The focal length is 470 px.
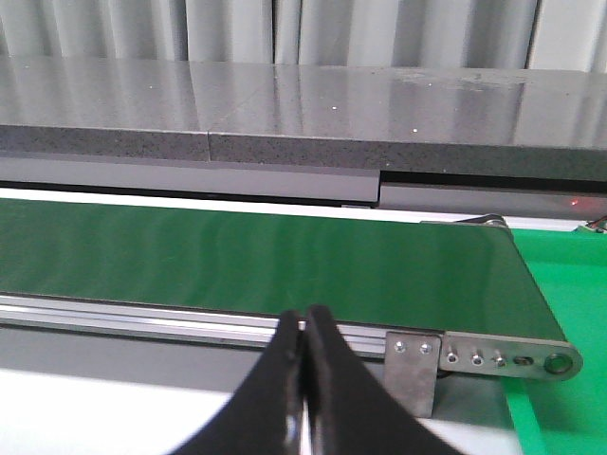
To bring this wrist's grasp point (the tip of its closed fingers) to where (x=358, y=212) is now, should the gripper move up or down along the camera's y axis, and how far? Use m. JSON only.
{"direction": "up", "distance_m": 0.037}

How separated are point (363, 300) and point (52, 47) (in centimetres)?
134.7

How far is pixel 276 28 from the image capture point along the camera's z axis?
119.8cm

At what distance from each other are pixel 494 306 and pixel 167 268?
0.238 metres

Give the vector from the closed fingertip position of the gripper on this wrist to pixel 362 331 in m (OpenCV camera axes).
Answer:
(0.037, 0.042, 0.186)

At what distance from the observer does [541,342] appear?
28.5cm

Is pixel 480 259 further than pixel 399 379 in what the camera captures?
Yes

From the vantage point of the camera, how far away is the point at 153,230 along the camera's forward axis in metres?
0.415

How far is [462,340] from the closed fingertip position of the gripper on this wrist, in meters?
0.204

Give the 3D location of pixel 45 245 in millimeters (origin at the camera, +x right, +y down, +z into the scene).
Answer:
(-212, 24, 392)

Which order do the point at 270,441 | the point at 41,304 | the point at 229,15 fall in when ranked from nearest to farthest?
the point at 270,441
the point at 41,304
the point at 229,15

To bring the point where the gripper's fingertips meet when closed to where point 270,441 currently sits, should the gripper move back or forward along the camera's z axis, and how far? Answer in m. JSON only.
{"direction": "back", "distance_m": 0.053}

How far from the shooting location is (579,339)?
38.8cm

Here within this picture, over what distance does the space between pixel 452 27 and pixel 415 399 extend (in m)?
1.024

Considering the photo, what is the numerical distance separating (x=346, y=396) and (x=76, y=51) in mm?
1445

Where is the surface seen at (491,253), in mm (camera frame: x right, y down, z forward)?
(155, 30, 381)

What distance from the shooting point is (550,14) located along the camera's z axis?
1.021 metres

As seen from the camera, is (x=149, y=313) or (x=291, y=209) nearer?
(x=149, y=313)

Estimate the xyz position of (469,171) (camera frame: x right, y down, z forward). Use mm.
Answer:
(206, -56, 575)

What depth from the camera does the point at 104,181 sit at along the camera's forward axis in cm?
66.0

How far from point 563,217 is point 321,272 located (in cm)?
40.2

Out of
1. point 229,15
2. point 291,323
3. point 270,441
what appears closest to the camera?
point 270,441

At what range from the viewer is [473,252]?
15.06 inches

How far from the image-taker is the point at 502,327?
0.298 meters

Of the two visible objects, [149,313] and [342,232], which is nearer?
[149,313]

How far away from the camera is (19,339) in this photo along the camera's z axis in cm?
39.3
